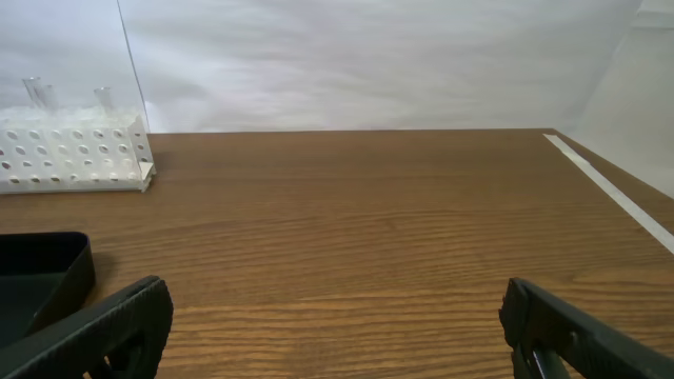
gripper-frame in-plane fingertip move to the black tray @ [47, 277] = 26.8 cm to the left, then 14.4 cm down
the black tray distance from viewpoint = 31.5 cm
